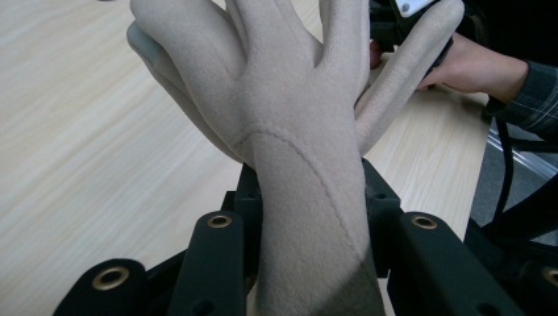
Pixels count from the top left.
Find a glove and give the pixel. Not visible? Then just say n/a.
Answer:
[296, 124]
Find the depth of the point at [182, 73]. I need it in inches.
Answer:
3.8 inches
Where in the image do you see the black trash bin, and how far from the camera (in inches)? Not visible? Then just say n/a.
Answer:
n/a
